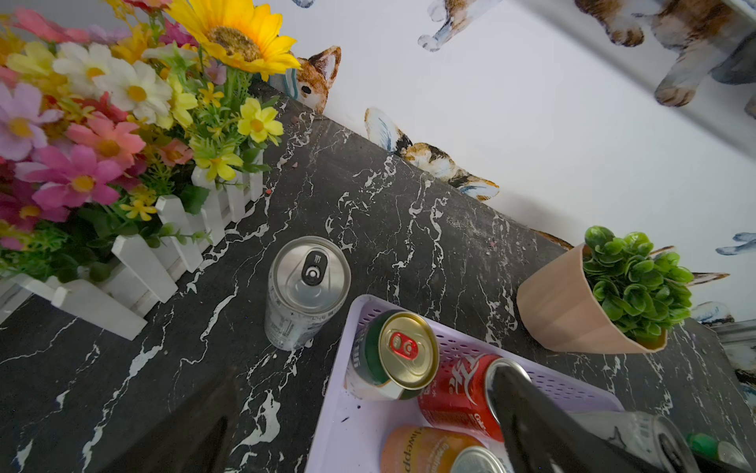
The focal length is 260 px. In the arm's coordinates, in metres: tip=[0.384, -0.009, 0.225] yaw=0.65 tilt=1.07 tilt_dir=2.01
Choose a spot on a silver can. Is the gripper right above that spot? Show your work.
Silver can: at (308, 276)
Going straight down, the gripper lands at: (293, 398)
Error right in the picture ~ -0.017 m, ignoring height (the point only appears right of the landing spot because of the viewpoint)
Error up in the picture ~ 0.063 m
Picture right, in the arm's axes = (cos(yaw), sin(yaw)) = (cos(0.65), sin(0.65)) = (0.796, 0.605)
Picture up, in the arm's axes = (-sin(yaw), cos(yaw)) = (-0.605, 0.796)
Move = error right * picture right + error up * picture up = -0.017 * (0.796, 0.605) + 0.063 * (-0.605, 0.796) = (-0.052, 0.040) m
Goal = tip + move = (0.384, -0.009) + (-0.052, 0.040) = (0.332, 0.031) m
Distance to move = sqrt((-0.052)**2 + 0.040**2) = 0.066 m
Lined up (within 0.02 m)? 0.066 >= 0.02, so no
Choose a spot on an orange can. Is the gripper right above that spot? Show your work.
Orange can: at (418, 449)
Going straight down, the gripper lands at: (293, 398)
Error right in the picture ~ 0.098 m
Error up in the picture ~ -0.035 m
Picture right, in the arm's axes = (cos(yaw), sin(yaw)) = (cos(0.65), sin(0.65)) = (0.796, 0.605)
Picture up, in the arm's axes = (-sin(yaw), cos(yaw)) = (-0.605, 0.796)
Move = error right * picture right + error up * picture up = 0.098 * (0.796, 0.605) + (-0.035) * (-0.605, 0.796) = (0.099, 0.031) m
Goal = tip + move = (0.384, -0.009) + (0.099, 0.031) = (0.483, 0.022) m
Distance to move = sqrt(0.099**2 + 0.031**2) = 0.104 m
Lined up (within 0.02 m)? 0.104 >= 0.02, so no
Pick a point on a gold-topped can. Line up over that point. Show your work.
Gold-topped can: at (392, 367)
Going straight down, the gripper lands at: (293, 398)
Error right in the picture ~ 0.058 m
Error up in the picture ~ 0.016 m
Picture right, in the arm's axes = (cos(yaw), sin(yaw)) = (cos(0.65), sin(0.65)) = (0.796, 0.605)
Picture up, in the arm's axes = (-sin(yaw), cos(yaw)) = (-0.605, 0.796)
Move = error right * picture right + error up * picture up = 0.058 * (0.796, 0.605) + 0.016 * (-0.605, 0.796) = (0.036, 0.048) m
Goal = tip + move = (0.384, -0.009) + (0.036, 0.048) = (0.420, 0.039) m
Distance to move = sqrt(0.036**2 + 0.048**2) = 0.060 m
Lined up already (within 0.02 m)? 0.060 >= 0.02, so no
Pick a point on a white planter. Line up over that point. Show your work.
White planter: at (114, 304)
Going straight down, the gripper lands at: (293, 398)
Error right in the picture ~ -0.147 m
Error up in the picture ~ 0.053 m
Picture right, in the arm's axes = (cos(yaw), sin(yaw)) = (cos(0.65), sin(0.65)) = (0.796, 0.605)
Picture up, in the arm's axes = (-sin(yaw), cos(yaw)) = (-0.605, 0.796)
Move = error right * picture right + error up * picture up = -0.147 * (0.796, 0.605) + 0.053 * (-0.605, 0.796) = (-0.149, -0.047) m
Goal = tip + move = (0.384, -0.009) + (-0.149, -0.047) = (0.235, -0.056) m
Distance to move = sqrt((-0.149)**2 + (-0.047)**2) = 0.156 m
Lined up already (within 0.02 m)? 0.156 >= 0.02, so no
